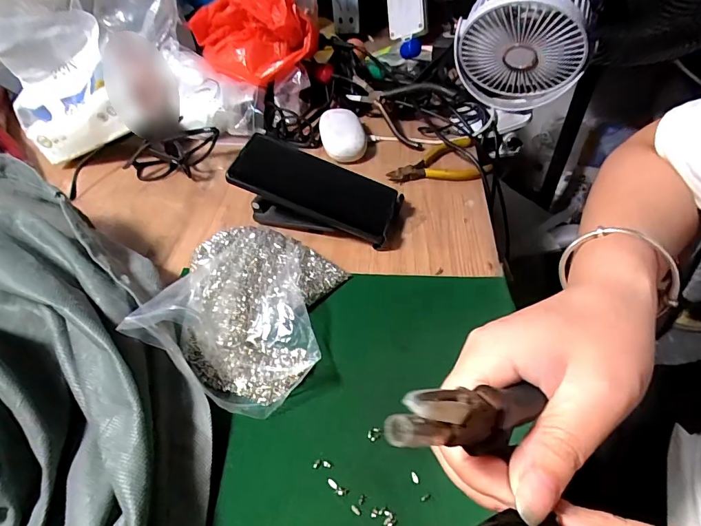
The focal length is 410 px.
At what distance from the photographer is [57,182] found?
55.0 centimetres

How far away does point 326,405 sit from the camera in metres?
0.307

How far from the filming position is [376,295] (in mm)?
374

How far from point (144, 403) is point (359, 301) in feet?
0.607

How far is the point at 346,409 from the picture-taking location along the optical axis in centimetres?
30.4

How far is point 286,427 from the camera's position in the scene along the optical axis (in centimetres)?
29.7

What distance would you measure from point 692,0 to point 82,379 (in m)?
1.020

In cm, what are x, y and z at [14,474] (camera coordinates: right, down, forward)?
(-20.1, 12.6, 24.5)

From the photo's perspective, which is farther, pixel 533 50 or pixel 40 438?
pixel 533 50

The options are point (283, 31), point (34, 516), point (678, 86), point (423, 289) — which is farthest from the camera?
point (678, 86)

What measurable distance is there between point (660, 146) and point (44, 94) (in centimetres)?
63.7

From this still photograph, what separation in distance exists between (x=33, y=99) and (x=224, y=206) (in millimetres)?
277

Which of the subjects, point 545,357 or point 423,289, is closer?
point 545,357

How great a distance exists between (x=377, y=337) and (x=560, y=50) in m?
0.409

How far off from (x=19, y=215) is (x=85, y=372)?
175mm

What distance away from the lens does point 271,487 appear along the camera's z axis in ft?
0.891

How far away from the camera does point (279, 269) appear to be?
0.365 metres

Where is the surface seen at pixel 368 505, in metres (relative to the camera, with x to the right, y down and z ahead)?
(0.012, 0.154, 0.260)

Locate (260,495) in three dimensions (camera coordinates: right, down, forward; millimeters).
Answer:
(-59, 153, 269)

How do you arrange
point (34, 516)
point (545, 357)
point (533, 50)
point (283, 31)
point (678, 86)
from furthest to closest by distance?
point (678, 86) > point (283, 31) > point (533, 50) > point (34, 516) > point (545, 357)

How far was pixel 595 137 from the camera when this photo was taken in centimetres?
121.1

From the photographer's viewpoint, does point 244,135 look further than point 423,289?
Yes

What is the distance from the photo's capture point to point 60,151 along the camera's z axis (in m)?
0.522
